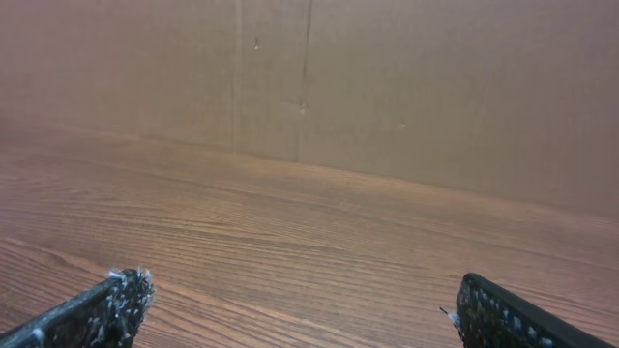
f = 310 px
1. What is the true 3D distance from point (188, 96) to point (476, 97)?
about 0.559 m
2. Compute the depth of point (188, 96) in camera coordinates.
about 0.665 m
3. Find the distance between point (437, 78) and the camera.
about 0.540 m
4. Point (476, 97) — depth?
about 0.535 m
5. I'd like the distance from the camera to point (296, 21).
about 0.561 m
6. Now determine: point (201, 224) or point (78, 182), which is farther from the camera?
point (78, 182)
